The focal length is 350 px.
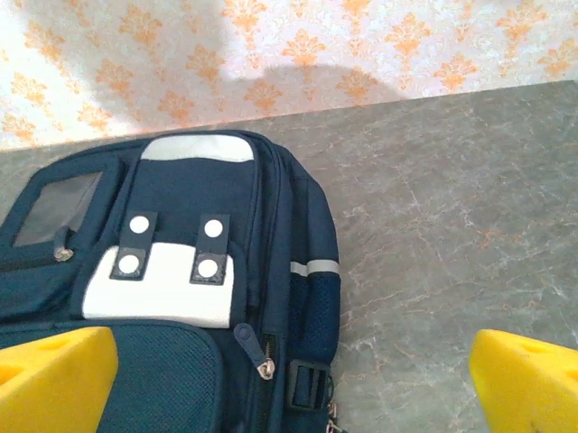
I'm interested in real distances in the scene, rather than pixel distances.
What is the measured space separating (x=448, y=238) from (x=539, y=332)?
0.12m

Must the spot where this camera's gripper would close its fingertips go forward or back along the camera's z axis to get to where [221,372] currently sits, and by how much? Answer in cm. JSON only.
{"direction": "forward", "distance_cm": 12.3}

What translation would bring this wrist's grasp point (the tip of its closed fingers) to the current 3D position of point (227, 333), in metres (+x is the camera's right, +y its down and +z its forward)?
(-0.046, 0.049, 0.154)

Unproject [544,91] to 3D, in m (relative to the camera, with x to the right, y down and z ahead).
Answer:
(0.367, -0.178, 0.510)

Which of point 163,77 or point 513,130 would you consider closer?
point 513,130

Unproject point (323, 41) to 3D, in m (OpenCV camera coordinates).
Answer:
(0.043, -0.237, 0.482)

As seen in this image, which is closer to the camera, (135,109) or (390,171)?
(390,171)

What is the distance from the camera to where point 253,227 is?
0.954ft

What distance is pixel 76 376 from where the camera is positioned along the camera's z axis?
7.8cm

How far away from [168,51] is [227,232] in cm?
34.6

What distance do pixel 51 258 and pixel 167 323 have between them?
134 mm

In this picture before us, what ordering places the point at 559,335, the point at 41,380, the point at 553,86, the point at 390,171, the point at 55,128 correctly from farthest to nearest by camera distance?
the point at 55,128
the point at 553,86
the point at 390,171
the point at 559,335
the point at 41,380

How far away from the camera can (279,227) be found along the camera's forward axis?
0.988ft

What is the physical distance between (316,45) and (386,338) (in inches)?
15.29

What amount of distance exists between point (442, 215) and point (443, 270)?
0.07 metres

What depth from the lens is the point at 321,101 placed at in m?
0.55

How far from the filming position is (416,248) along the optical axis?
0.38m

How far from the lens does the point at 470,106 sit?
1.679ft

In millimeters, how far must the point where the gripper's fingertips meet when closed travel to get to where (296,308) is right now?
201

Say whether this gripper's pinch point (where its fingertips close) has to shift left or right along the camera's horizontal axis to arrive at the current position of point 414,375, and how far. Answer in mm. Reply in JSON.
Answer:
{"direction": "right", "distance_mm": 103}

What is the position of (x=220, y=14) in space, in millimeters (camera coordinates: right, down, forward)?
(-94, -260, 458)

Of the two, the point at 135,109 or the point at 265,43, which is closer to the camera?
the point at 265,43

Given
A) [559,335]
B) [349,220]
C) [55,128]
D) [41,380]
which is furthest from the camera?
[55,128]

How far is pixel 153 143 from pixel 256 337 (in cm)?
21.3

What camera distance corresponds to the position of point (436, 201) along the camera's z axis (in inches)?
16.17

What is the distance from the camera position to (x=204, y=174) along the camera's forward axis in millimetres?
319

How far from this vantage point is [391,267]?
36.5 centimetres
